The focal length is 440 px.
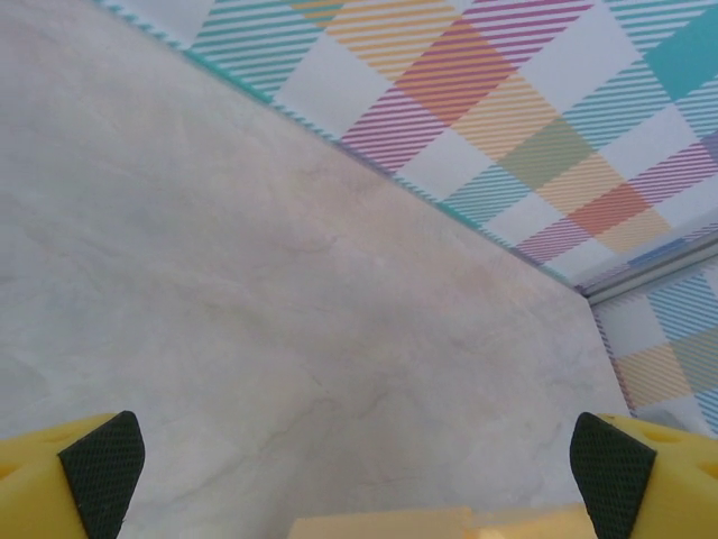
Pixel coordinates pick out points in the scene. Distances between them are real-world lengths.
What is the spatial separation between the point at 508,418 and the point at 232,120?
391 mm

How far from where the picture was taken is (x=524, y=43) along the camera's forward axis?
412 millimetres

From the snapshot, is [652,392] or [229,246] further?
[652,392]

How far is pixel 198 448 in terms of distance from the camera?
23.9 centimetres

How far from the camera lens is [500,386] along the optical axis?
465 mm

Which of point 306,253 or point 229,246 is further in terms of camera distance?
point 306,253

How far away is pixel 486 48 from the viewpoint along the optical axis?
0.415 meters

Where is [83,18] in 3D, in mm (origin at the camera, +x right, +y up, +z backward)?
(-200, 187, -323)

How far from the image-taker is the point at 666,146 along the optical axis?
535 mm

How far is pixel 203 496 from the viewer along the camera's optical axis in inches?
9.04

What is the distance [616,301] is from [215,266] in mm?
759

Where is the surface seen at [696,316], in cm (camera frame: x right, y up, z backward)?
(55.4, -7.3, -70.3)

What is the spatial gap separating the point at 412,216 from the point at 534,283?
0.264 metres

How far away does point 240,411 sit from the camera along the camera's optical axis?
0.265 metres

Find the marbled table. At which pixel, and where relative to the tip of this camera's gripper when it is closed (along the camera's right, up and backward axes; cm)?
(224, 281), offset (-8.8, 2.8, -20.8)

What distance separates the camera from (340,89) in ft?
1.446

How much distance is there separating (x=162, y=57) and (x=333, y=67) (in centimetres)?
15.3

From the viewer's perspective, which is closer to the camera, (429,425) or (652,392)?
(429,425)
